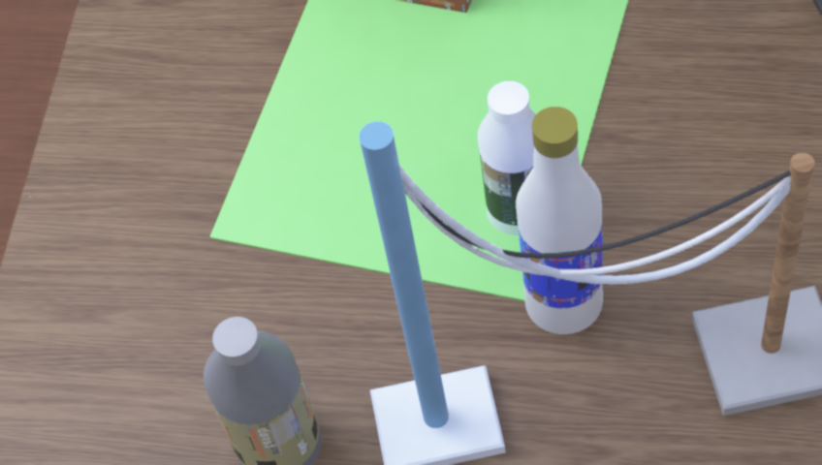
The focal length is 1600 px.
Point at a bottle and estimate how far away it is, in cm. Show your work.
Position in the image: (261, 396)
Opposite edges: (215, 411), (302, 379)
Span in the image = √((302 − 215)² + (411 − 379)²) = 93 px
True span ≈ 6.3 cm
Distance from the camera = focal length × true span / span in the image = 1600 × 6.3 / 93 = 108.4 cm
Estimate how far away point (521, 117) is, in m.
1.17
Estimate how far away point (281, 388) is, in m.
1.09
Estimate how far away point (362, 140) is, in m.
0.88
